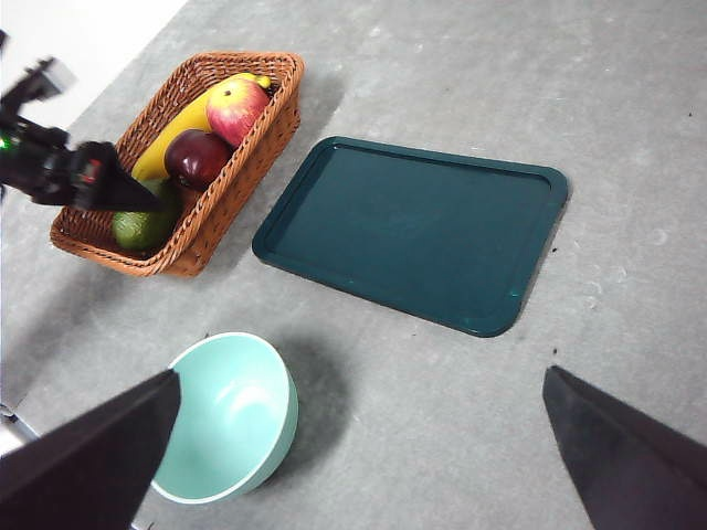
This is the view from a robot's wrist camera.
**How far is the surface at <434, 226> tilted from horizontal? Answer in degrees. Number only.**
0

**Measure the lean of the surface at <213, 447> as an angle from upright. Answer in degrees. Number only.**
55

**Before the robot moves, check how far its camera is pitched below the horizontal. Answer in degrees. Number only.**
52

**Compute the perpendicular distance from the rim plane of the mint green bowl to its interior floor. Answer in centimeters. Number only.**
5

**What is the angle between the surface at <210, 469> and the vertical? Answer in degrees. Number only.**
38

